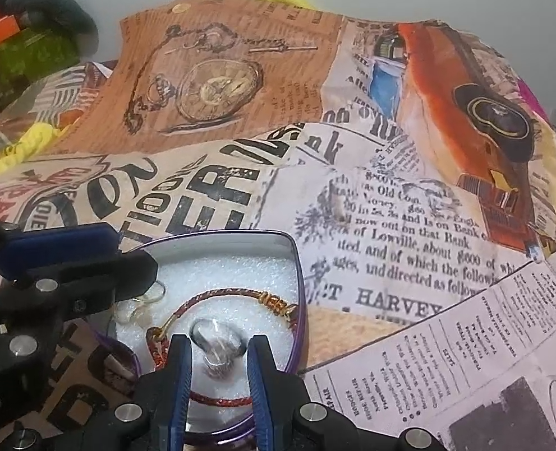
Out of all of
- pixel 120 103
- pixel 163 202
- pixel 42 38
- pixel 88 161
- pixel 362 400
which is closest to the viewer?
pixel 362 400

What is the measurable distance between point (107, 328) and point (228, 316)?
54 millimetres

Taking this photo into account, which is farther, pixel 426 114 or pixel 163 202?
pixel 426 114

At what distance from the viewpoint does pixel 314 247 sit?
0.193 meters

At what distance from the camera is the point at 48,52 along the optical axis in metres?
1.187

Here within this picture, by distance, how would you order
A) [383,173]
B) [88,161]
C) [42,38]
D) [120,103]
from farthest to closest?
[42,38]
[120,103]
[88,161]
[383,173]

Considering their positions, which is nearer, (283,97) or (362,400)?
(362,400)

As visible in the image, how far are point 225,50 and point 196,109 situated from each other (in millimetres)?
123

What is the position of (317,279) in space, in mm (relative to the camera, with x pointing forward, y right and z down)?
(182, 21, 28)

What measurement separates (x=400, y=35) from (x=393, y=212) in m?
0.542

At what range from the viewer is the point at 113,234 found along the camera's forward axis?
0.448 feet

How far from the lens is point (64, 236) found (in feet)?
0.388

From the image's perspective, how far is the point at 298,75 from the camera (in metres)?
0.425

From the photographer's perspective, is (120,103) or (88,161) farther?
(120,103)

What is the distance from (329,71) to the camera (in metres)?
0.430

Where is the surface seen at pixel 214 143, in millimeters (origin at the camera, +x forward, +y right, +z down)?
(281, -51, -69)

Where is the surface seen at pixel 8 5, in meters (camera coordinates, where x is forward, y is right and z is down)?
(0.893, -1.037, -0.985)

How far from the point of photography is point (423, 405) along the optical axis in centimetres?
12.9

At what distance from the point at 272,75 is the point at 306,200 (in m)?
0.295

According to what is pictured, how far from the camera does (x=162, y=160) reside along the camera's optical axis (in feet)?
0.969

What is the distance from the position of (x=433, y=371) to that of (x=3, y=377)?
0.540 feet

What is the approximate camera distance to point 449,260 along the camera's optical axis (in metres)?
0.186

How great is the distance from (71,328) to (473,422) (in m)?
0.206
